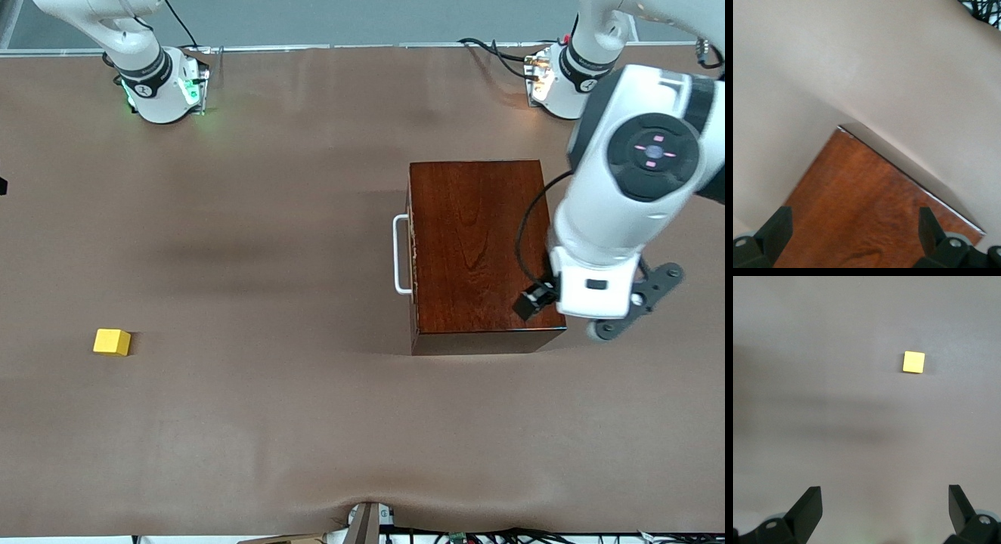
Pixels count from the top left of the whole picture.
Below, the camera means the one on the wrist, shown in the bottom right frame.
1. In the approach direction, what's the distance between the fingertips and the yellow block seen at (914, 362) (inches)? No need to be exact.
Roughly 16 in ahead of the tips.
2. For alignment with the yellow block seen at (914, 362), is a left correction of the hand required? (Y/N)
N
